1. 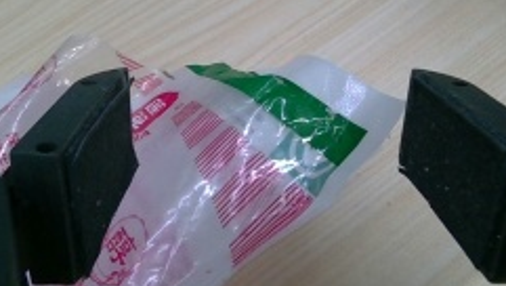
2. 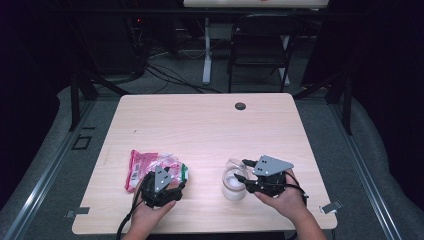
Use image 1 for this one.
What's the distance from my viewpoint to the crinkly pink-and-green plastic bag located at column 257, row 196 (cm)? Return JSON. {"estimate_cm": 12.4}
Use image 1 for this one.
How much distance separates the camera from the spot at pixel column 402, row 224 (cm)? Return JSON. {"estimate_cm": 16.9}
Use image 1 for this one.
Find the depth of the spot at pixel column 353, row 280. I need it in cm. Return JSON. {"estimate_cm": 16.2}
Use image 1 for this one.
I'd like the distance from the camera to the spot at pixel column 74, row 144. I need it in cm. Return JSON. {"estimate_cm": 7.6}
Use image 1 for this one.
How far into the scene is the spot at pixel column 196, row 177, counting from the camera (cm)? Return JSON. {"estimate_cm": 12.6}
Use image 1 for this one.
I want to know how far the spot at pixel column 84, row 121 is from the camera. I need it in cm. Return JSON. {"estimate_cm": 8.2}
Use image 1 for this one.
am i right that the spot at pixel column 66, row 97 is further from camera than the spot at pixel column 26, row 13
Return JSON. {"estimate": false}
